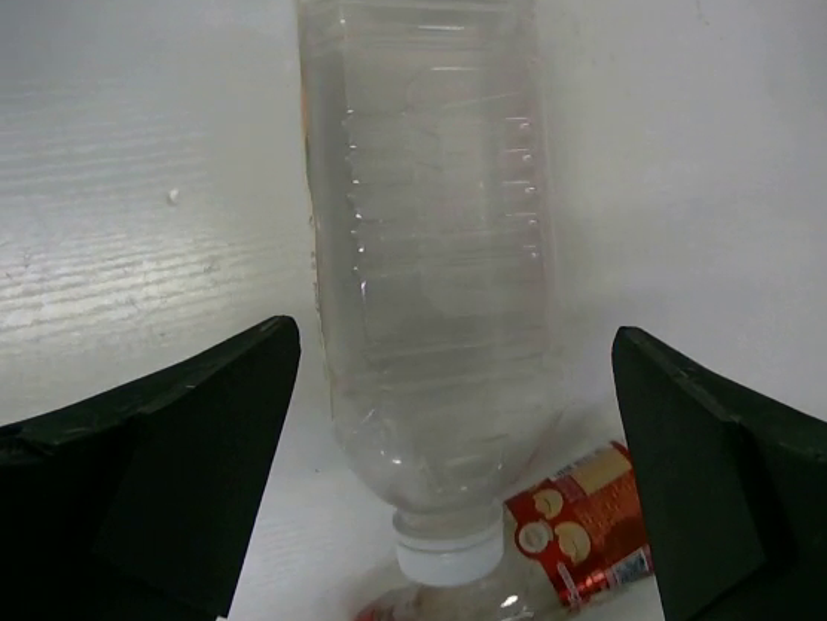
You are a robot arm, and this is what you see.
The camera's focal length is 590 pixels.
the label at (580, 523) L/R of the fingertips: Right
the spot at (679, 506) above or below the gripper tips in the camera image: Below
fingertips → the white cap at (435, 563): 9.4 centimeters
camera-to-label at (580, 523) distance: 22.3 centimeters
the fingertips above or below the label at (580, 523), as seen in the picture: Above
